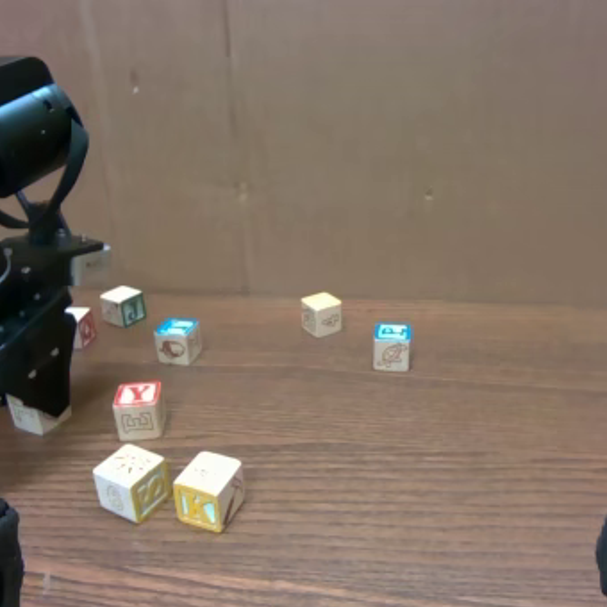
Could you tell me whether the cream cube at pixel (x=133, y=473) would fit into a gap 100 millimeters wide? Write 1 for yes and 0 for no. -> 1
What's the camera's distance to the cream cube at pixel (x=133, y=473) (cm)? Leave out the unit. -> 33.5
